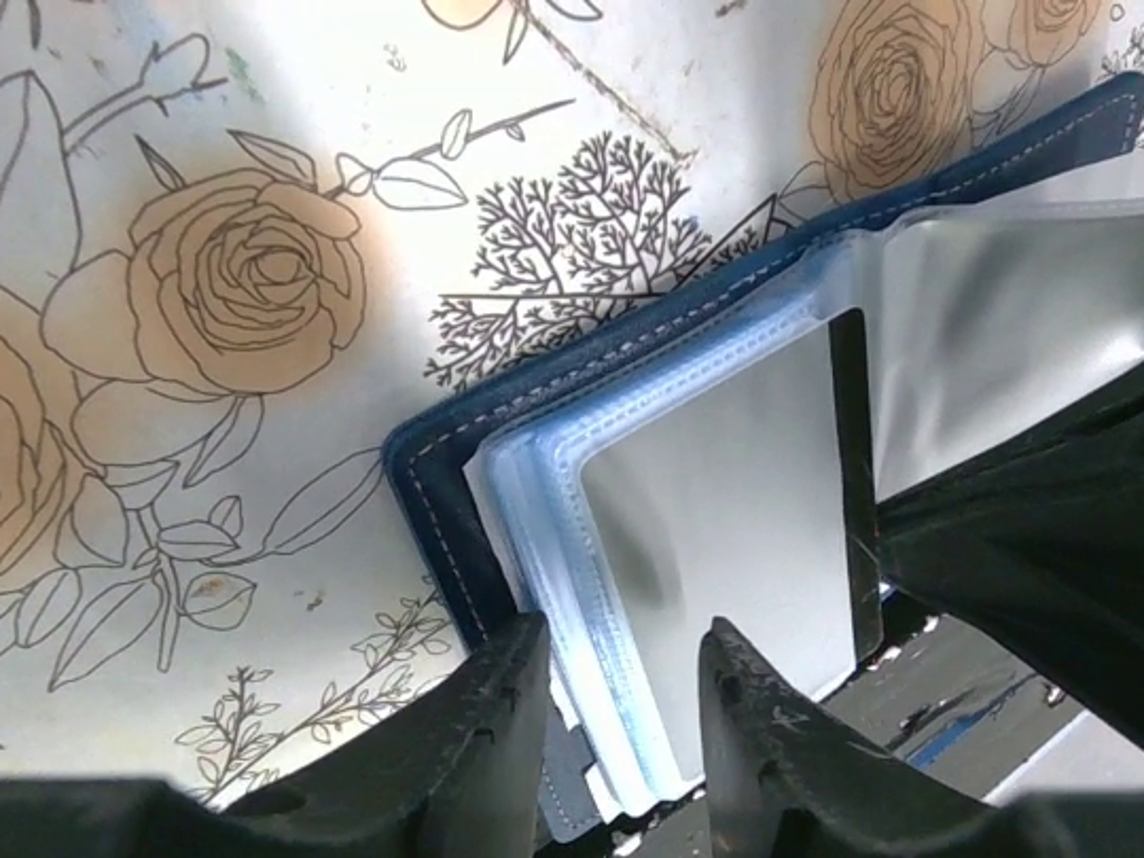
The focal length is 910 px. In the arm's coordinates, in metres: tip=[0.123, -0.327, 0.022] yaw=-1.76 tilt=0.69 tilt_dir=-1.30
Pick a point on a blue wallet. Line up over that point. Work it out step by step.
Blue wallet: pixel (1085, 132)
Where the gripper would land: (613, 628)
Error right in the picture: about 0.118 m
Error up in the picture: about 0.063 m
Picture right, in the arm's axes = (cos(yaw), sin(yaw)) = (cos(-1.76), sin(-1.76)) = (-0.188, -0.982)
Picture up, in the arm's axes = (-sin(yaw), cos(yaw)) = (0.982, -0.188)
Move = error right * picture right + error up * picture up = 0.118 * (-0.188, -0.982) + 0.063 * (0.982, -0.188) = (0.040, -0.128) m
New position = tip + move = (0.123, -0.327) + (0.040, -0.128) = (0.163, -0.455) m
Distance to move = sqrt(0.040^2 + (-0.128)^2) = 0.134 m
Lined up before the move (within 0.02 m)? 0.134 >= 0.02, so no
